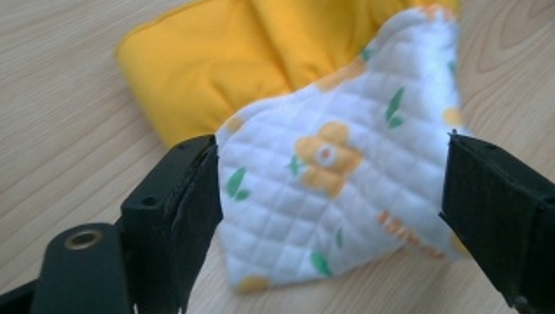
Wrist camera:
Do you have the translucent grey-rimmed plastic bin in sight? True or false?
False
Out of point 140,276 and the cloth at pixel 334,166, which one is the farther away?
The cloth at pixel 334,166
